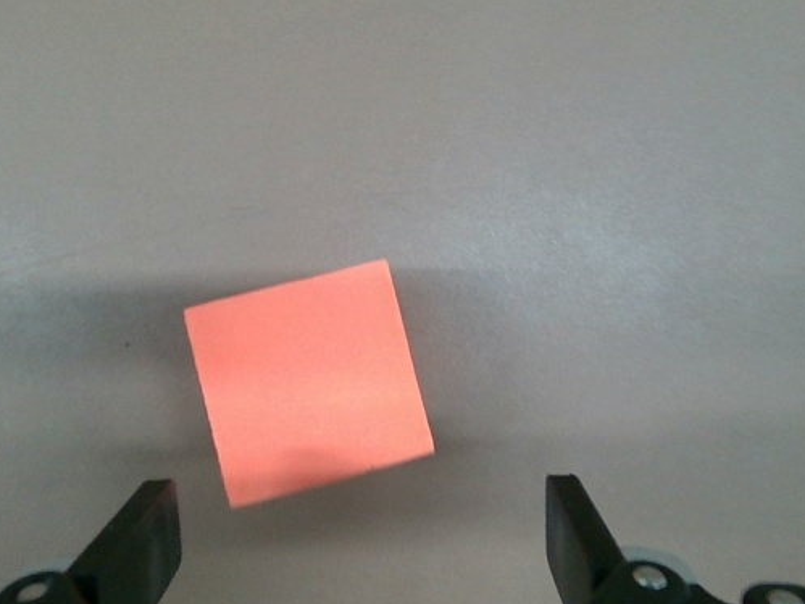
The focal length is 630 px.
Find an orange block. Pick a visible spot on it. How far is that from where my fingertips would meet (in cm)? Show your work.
Where the fingertips would meet: pixel (364, 485), depth: about 16.4 cm
Orange block: pixel (313, 404), depth: about 17.6 cm
Ahead = object depth - fingertip depth = 17.6 - 16.4 = 1.2 cm
Right of the fingertips: about -1.5 cm
Down from the fingertips: about -1.8 cm
Straight-line distance = sqrt(ahead^2 + right^2 + down^2) = sqrt(1.2^2 + (-1.5)^2 + (-1.8)^2) = 2.6 cm
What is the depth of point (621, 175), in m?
0.239
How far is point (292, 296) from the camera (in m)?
0.178
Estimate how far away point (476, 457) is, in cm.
23.4
